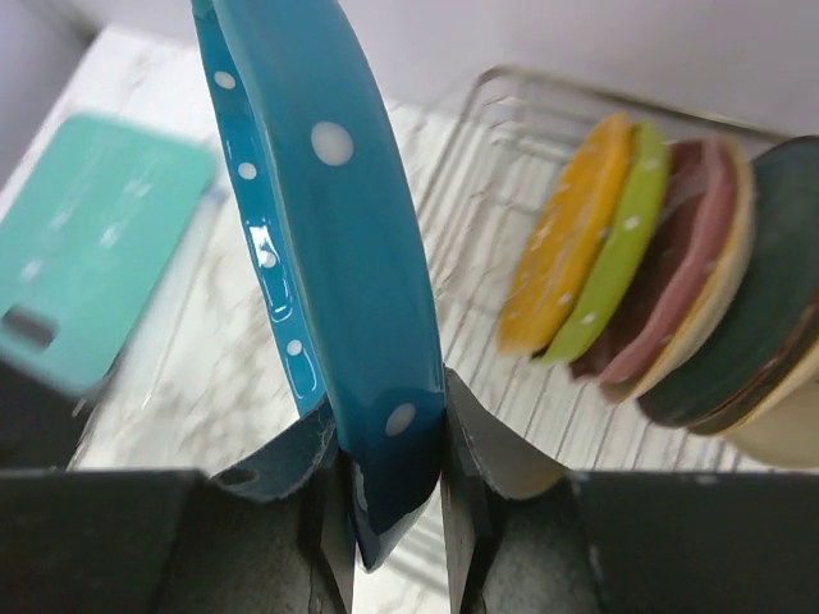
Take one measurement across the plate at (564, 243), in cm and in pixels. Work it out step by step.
Real span ≈ 17.6 cm
Edges: (514, 351), (623, 114)
Span in the image = √((623 − 514)² + (351 − 114)²) = 261 px
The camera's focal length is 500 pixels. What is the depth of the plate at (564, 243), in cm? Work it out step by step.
Depth = focal length × real span / span in the image = 500 × 17.6 / 261 = 33.7 cm
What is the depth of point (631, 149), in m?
0.302
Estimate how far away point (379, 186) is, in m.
0.088
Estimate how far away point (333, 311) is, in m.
0.089
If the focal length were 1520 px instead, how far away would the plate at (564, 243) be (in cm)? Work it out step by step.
Depth = focal length × real span / span in the image = 1520 × 17.6 / 261 = 102.5 cm
